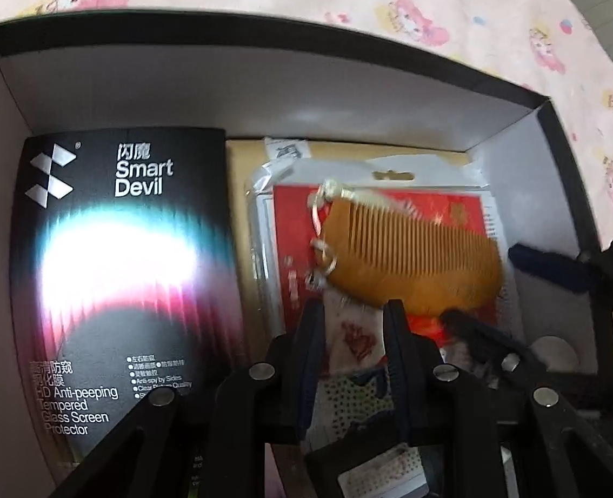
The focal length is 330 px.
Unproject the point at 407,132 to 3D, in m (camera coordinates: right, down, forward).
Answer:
(0.063, -0.073, 0.193)

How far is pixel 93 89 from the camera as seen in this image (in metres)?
0.101

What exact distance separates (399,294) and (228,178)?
0.333ft

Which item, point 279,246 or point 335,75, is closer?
point 335,75

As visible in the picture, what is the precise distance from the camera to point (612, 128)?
0.317m

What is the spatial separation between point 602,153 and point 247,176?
445mm

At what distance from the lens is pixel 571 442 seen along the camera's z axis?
48 mm

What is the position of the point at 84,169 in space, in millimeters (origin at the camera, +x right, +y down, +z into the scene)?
(-99, -32, 119)

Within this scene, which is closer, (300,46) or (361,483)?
(300,46)

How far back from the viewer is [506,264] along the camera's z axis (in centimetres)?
20.2

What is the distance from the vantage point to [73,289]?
110 mm

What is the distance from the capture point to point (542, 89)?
0.292m

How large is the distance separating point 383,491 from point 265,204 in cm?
16.0

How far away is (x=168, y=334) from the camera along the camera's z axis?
0.122 metres

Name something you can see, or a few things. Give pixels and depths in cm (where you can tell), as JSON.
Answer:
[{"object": "clear sleeve", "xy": [293, 251]}, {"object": "wooden comb", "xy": [418, 261], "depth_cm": 15.2}, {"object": "open black cardboard box", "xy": [266, 34], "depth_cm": 9.8}]

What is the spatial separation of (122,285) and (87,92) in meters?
0.078

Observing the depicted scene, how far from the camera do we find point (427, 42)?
0.278 m

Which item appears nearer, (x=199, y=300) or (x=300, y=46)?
(x=300, y=46)
